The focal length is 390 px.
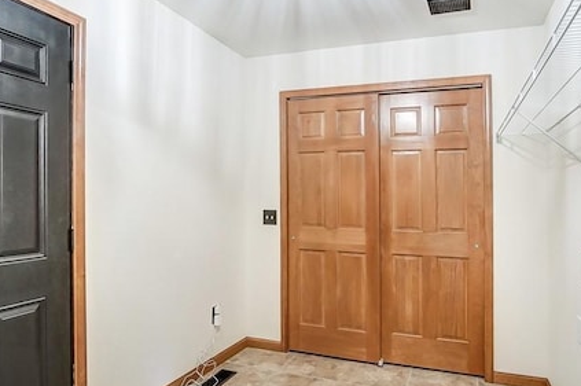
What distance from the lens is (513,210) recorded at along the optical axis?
8.44 feet

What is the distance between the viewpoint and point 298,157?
3.25 metres

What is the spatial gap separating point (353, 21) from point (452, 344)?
2427 mm

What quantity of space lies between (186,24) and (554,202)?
9.05ft

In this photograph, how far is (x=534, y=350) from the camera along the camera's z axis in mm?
2497

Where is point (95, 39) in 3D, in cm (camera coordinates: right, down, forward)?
(-100, -80, 216)

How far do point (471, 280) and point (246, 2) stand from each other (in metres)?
2.43

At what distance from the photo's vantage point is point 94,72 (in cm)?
215

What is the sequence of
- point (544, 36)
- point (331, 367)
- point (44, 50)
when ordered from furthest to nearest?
point (331, 367) > point (544, 36) > point (44, 50)

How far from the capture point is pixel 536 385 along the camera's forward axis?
2.47m

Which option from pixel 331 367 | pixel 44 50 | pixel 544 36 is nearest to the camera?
pixel 44 50

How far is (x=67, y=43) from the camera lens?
6.66 feet

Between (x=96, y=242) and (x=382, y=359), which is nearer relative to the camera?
(x=96, y=242)

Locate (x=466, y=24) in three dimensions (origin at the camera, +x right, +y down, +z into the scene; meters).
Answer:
(1.23, -1.17, 2.56)

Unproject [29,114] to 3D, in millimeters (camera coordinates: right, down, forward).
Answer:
(-1142, -347, 1868)

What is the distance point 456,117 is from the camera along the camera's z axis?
2.73m

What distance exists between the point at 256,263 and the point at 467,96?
7.17ft

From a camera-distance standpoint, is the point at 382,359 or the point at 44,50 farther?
the point at 382,359

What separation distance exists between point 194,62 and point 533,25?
7.89ft

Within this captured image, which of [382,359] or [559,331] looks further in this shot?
[382,359]

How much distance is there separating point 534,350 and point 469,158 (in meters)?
1.43

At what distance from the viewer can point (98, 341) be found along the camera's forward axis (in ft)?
7.02

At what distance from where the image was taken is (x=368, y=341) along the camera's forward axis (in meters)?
2.98
